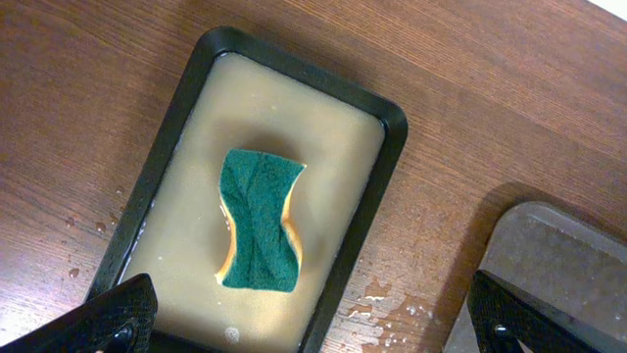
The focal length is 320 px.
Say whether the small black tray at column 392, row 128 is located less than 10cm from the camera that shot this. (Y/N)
N.
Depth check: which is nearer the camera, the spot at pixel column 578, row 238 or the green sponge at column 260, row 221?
green sponge at column 260, row 221
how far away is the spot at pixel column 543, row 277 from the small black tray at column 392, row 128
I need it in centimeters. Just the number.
23.5
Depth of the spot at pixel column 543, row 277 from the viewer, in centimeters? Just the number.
33.8
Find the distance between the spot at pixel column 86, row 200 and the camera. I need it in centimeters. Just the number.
27.9
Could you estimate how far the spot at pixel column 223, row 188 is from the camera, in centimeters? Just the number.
26.3
